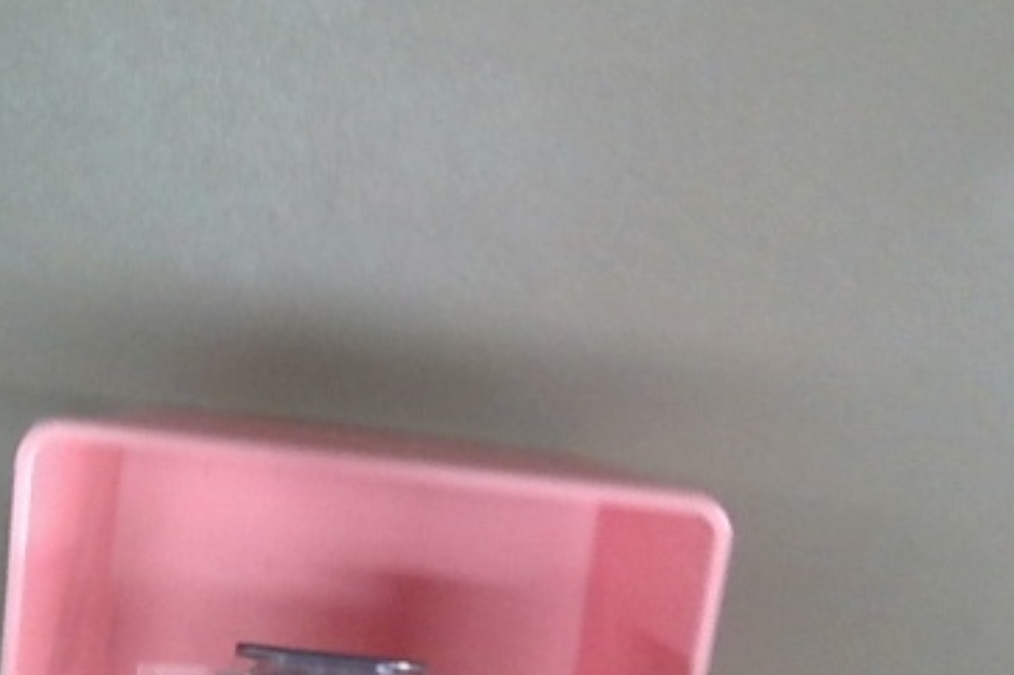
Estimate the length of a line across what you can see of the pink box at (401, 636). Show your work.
True size ≈ 14.2 cm
Edges: (10, 590), (703, 672)
Size in the image = √((703 − 10)² + (672 − 590)²) = 698 px
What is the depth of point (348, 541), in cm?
28.6
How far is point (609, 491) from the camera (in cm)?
22.5
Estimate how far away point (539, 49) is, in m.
0.278
